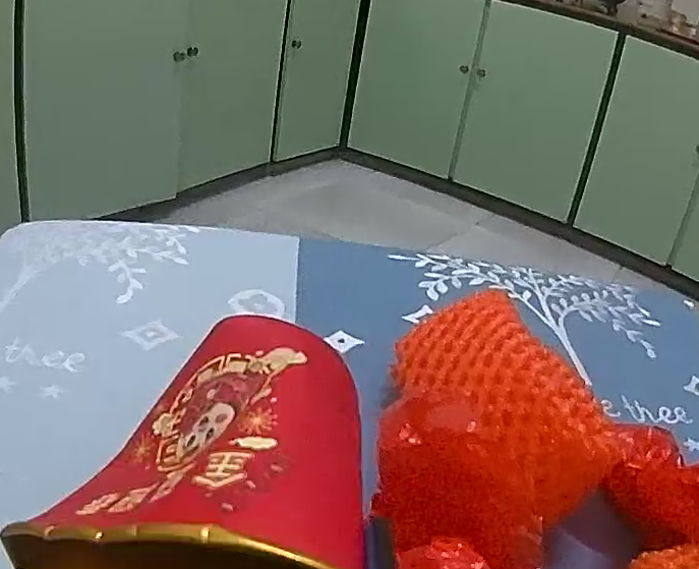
the spot at (423,286) depth value (inches): 16.2
3D dist the spot at (423,286) to the spot at (640,177) (inches): 67.9
line length the spot at (510,425) to the spot at (415,334) (inches): 3.1
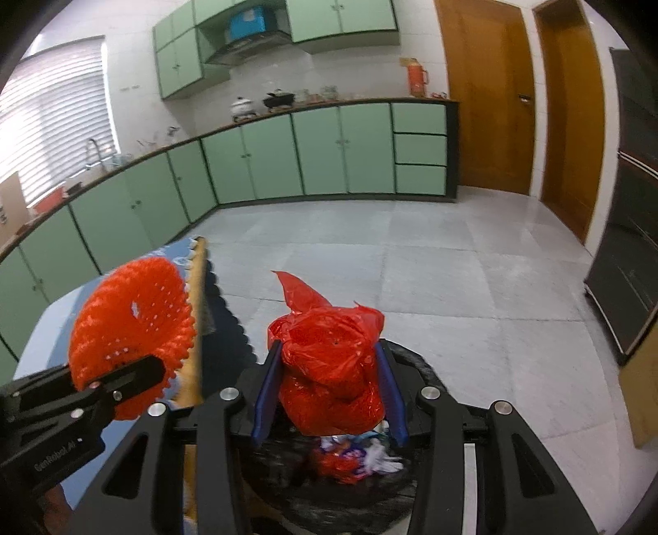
the spot at (169,121) depth value (inches): 74.6
3D dist the spot at (169,121) to the spot at (475,289) (inches): 120.4
line length the spot at (236,297) to the spot at (364,258) (inches): 25.4
